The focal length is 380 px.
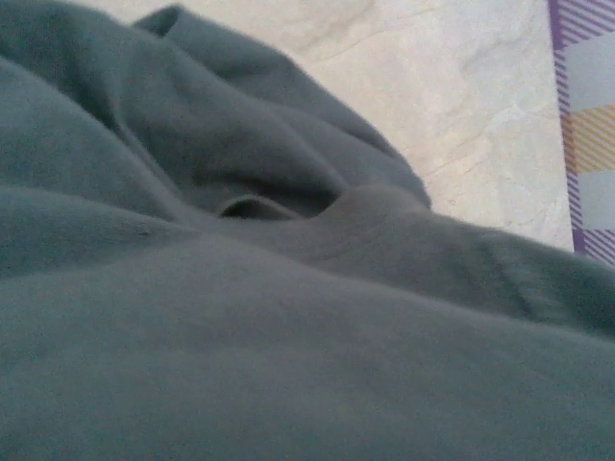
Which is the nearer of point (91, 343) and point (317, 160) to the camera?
point (91, 343)

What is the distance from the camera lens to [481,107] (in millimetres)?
363

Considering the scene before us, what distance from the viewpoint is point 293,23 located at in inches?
9.17

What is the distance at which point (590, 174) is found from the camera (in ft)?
1.739

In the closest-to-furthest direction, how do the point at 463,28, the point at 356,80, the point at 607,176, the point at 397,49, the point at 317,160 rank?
the point at 317,160, the point at 356,80, the point at 397,49, the point at 463,28, the point at 607,176

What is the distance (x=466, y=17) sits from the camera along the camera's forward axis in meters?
0.345

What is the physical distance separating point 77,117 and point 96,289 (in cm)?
6.1

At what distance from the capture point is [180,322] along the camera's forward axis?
0.089 metres

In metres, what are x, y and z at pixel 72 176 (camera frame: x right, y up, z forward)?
(-0.072, 0.017, 0.118)

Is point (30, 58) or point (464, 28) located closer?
point (30, 58)

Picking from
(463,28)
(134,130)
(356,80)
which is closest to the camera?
(134,130)

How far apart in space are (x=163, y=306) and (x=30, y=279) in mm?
38

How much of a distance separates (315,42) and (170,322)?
215 millimetres

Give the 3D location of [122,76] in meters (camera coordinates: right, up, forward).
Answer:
(-0.064, 0.055, 0.133)

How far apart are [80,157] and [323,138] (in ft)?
0.347

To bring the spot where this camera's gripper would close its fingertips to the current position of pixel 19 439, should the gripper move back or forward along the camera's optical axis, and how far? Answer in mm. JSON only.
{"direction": "back", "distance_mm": 34}

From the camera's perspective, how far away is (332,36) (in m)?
0.251

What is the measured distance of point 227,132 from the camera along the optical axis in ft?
0.502

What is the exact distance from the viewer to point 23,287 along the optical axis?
0.314 feet

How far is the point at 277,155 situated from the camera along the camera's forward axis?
0.163 metres

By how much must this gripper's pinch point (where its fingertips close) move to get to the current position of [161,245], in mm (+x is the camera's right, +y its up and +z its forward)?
(-42, 31, 17)

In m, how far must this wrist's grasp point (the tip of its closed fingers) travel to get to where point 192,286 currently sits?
0.036

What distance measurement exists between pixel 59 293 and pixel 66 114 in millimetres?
60

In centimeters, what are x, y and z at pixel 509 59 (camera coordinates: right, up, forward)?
(21.9, 18.2, 39.4)

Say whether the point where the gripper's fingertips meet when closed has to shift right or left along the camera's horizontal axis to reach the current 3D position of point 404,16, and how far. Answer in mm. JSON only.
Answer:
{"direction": "right", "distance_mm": 79}

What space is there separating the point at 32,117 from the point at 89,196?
29 mm

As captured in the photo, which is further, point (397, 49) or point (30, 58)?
point (397, 49)
